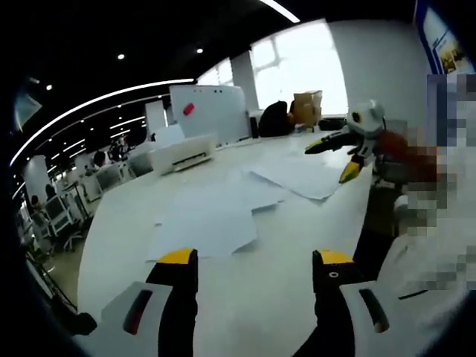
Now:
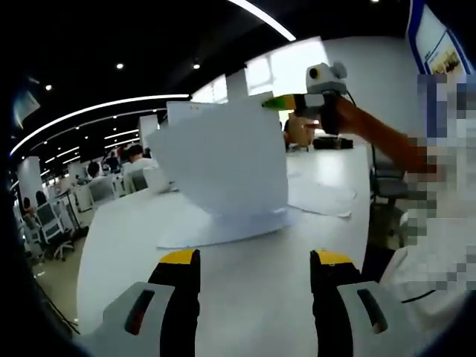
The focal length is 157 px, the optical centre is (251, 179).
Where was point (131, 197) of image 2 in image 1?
[136, 181]
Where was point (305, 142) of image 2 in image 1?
[311, 123]
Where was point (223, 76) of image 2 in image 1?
[227, 59]
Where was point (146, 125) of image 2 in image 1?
[151, 111]
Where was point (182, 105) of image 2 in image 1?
[186, 89]
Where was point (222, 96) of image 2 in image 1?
[227, 78]
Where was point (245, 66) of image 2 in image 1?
[250, 48]
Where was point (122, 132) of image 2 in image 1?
[128, 120]
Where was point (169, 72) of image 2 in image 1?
[172, 58]
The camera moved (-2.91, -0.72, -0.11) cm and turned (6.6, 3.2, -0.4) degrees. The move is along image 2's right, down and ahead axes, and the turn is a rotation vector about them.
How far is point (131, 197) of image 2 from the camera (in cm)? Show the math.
Same point in image 1: (136, 181)
Lens distortion: too large to triangulate
Depth by eye ≈ 73.8 cm
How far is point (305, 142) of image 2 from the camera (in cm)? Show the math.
Same point in image 1: (311, 123)
Lens distortion: too large to triangulate
Depth by eye ≈ 161.3 cm
